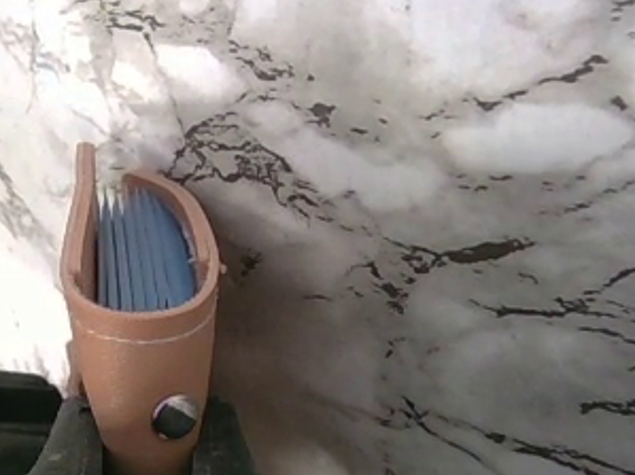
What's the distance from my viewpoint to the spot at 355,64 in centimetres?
11.9
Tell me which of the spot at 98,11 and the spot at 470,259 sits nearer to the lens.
spot at 470,259
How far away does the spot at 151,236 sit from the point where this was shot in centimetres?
13.6
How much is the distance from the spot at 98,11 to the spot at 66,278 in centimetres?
7.5
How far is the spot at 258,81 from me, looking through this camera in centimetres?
13.5
